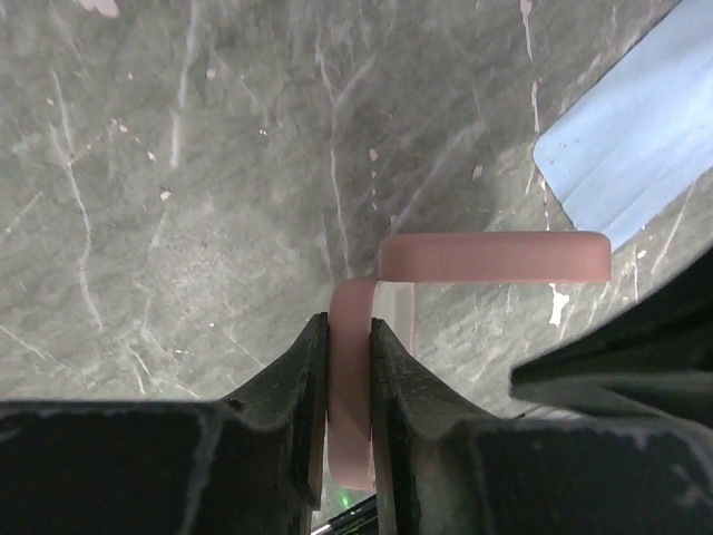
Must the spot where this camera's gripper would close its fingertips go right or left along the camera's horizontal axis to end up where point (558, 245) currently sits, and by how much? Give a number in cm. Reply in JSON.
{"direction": "right", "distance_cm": 6.3}

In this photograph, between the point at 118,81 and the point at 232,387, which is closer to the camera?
the point at 118,81

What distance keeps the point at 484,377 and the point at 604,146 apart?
206 millimetres

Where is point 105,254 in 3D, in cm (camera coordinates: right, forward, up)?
(-12.6, 21.9, 0.8)

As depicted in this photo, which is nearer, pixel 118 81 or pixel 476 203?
pixel 118 81

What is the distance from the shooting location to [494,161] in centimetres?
26.4

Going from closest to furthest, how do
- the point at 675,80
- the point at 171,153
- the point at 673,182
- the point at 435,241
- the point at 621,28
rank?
the point at 435,241 < the point at 171,153 < the point at 621,28 < the point at 675,80 < the point at 673,182

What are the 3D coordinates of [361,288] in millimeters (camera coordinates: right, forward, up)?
(2, 146, -6)

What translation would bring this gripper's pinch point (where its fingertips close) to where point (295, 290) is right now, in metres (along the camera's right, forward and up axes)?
(-0.038, 0.119, 0.007)

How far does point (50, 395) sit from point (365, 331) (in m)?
0.222

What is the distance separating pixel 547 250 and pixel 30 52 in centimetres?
20.5

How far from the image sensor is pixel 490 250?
140 mm

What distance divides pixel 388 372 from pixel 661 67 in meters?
0.291

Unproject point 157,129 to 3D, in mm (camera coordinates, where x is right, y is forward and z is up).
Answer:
(-90, 197, 64)

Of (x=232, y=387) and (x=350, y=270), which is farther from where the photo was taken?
(x=232, y=387)

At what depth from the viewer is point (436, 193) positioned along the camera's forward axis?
26.3 centimetres

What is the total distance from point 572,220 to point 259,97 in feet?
0.763

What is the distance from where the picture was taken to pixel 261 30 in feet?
0.620

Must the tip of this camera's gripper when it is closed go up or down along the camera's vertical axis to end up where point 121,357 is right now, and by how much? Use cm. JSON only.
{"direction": "down", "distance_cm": 3.2}

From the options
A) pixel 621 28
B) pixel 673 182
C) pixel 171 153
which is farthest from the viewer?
pixel 673 182

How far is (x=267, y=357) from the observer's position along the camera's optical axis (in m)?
0.289

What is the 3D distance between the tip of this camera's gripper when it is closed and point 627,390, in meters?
0.109

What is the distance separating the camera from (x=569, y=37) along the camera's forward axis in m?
0.237

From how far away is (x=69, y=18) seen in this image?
0.166 meters

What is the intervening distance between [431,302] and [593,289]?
0.508 feet

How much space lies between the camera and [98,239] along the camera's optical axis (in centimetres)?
21.4

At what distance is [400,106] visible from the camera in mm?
227
